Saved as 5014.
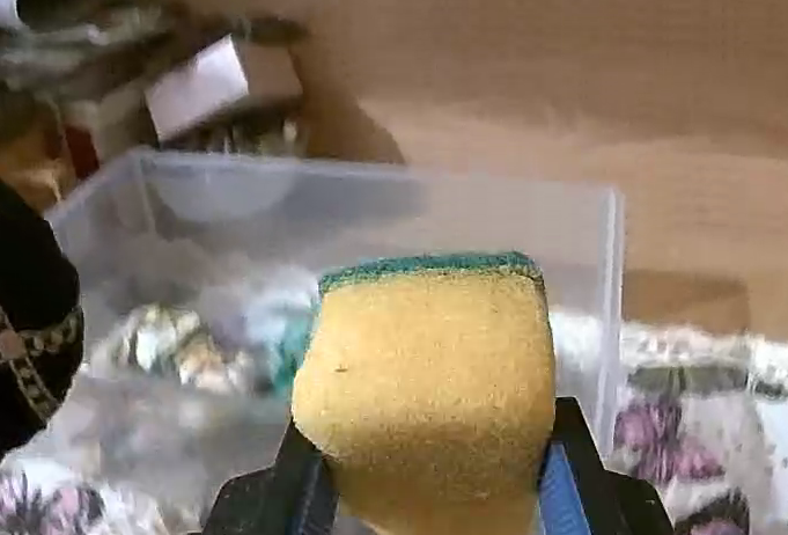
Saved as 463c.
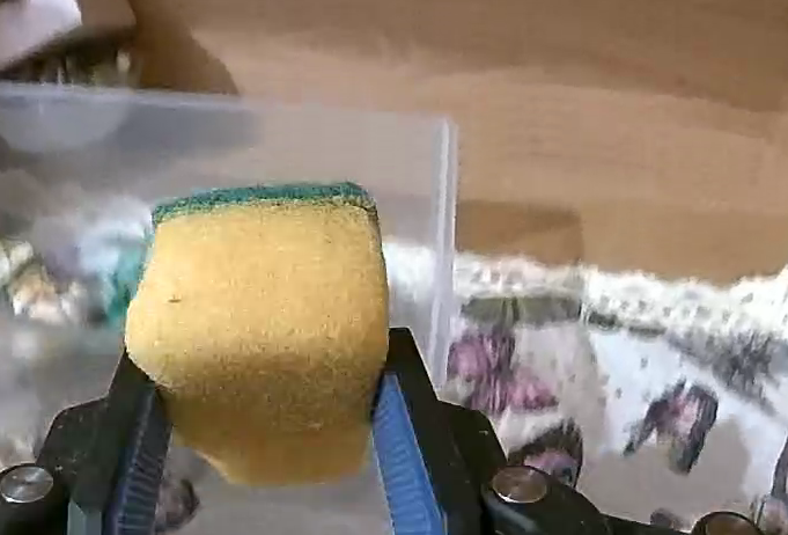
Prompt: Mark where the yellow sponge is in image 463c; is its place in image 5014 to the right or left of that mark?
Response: right

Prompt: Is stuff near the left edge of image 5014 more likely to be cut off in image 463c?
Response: yes

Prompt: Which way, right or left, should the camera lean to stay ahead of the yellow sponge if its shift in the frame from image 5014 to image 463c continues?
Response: left

